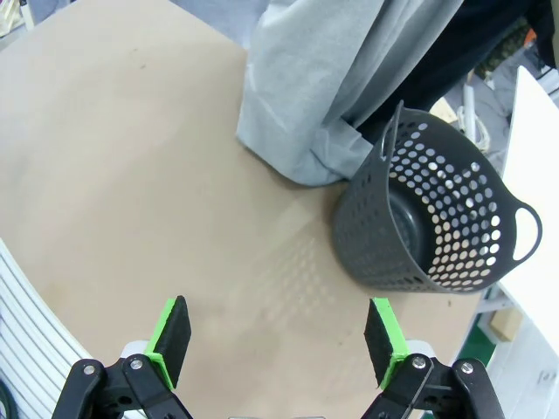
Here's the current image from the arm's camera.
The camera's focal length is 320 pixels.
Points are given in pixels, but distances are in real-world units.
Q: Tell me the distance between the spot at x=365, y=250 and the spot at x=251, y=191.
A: 204 millimeters
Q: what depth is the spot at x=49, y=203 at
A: 399 millimeters
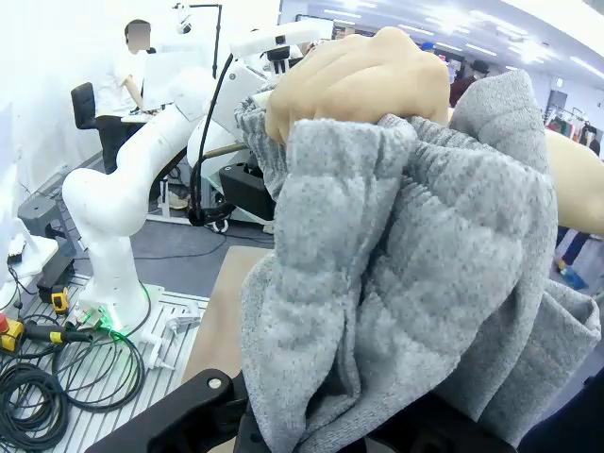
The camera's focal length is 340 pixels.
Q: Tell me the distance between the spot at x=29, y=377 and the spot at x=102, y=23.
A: 3669 millimeters
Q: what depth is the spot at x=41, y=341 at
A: 645 millimeters
